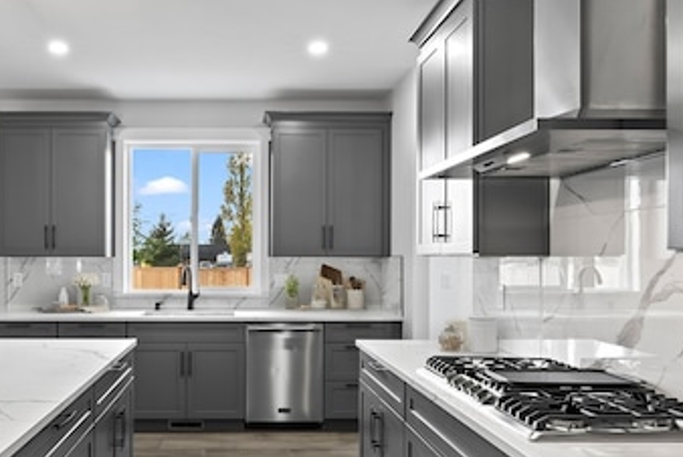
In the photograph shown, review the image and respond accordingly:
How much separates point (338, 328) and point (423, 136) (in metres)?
2.35

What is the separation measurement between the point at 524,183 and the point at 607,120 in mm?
1122

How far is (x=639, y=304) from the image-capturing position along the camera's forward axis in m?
2.42

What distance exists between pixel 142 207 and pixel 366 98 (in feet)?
7.17

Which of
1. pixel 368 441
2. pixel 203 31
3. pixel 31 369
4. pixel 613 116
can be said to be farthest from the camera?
pixel 203 31

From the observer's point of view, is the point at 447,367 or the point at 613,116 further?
the point at 447,367

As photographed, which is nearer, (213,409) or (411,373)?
(411,373)

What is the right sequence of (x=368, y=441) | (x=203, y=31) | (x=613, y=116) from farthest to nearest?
(x=203, y=31), (x=368, y=441), (x=613, y=116)

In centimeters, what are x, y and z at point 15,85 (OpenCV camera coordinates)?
(-267, -117, 544)

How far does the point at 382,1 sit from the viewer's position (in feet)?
13.1

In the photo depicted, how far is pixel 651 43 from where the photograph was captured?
2.05m

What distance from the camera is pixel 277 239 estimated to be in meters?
5.81

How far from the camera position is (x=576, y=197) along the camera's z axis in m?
2.92

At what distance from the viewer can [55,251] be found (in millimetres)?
5491

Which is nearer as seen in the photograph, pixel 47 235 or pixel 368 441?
pixel 368 441

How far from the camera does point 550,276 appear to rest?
3061mm

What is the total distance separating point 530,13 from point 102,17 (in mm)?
2416

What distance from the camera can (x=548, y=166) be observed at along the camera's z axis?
9.03 feet

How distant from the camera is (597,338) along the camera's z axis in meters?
2.66

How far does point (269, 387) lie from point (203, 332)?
27.0 inches

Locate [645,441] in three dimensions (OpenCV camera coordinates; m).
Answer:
(0.71, 0.51, 1.74)

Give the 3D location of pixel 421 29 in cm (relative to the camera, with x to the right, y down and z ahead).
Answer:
(38, -99, 366)

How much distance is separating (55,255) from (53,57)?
1.68m
